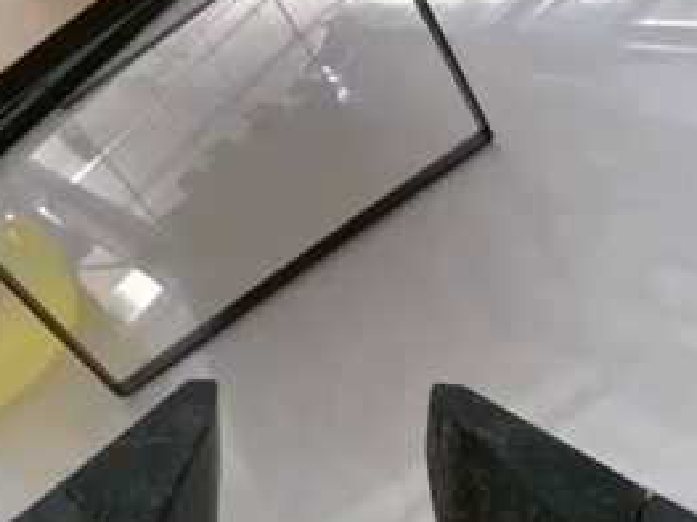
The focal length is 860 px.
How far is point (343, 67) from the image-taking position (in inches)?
22.03

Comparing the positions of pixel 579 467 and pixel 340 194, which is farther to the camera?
pixel 340 194

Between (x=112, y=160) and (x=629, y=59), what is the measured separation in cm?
37.6

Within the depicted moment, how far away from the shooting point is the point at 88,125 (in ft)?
2.32

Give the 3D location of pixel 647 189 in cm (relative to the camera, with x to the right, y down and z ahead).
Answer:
(11.8, -2.9, 35.8)

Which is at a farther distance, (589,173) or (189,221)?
(189,221)

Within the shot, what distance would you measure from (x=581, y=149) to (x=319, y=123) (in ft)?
0.59

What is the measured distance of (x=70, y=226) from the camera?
0.59 meters

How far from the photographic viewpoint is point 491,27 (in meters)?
0.51

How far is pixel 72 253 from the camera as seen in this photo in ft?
1.82

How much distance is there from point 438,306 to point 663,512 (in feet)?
0.96

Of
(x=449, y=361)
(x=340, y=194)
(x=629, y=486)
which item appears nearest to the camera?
(x=629, y=486)

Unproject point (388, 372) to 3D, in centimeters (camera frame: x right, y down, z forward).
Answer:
(1.5, 4.5, 35.1)

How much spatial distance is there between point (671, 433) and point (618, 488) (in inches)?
8.61

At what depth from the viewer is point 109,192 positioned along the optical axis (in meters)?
0.59

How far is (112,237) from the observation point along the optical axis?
1.785ft

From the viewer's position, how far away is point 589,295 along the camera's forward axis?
33.3cm

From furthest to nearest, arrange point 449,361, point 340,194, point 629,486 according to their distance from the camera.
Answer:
1. point 340,194
2. point 449,361
3. point 629,486

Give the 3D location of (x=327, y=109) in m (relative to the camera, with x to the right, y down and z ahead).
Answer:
(-0.015, -0.093, 0.527)

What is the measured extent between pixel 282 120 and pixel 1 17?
205mm

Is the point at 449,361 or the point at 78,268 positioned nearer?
the point at 449,361

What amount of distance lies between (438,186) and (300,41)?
245 mm

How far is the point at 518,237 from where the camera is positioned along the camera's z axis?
372 millimetres
